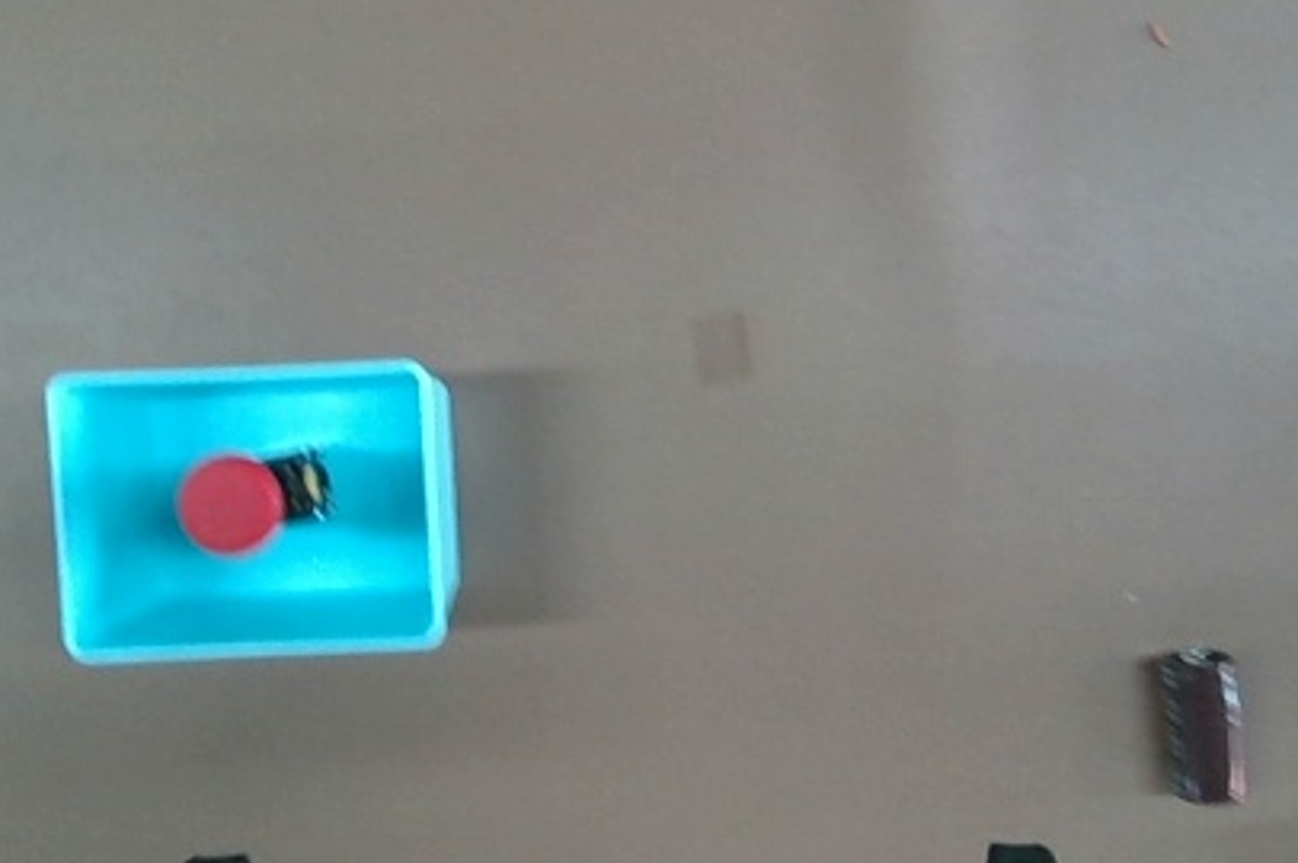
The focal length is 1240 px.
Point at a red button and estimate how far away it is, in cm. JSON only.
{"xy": [231, 503], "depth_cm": 45.6}
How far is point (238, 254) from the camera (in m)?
0.534
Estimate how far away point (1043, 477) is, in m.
0.543
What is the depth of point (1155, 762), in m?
0.550
